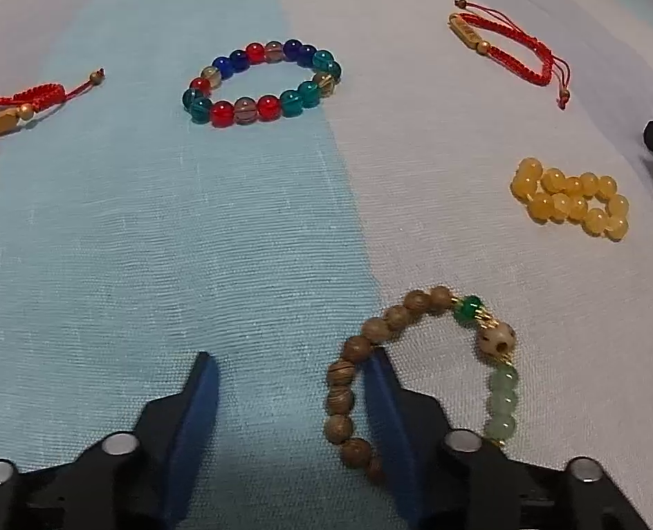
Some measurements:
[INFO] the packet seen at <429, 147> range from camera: no packet in this image
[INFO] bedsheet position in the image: <182, 240>
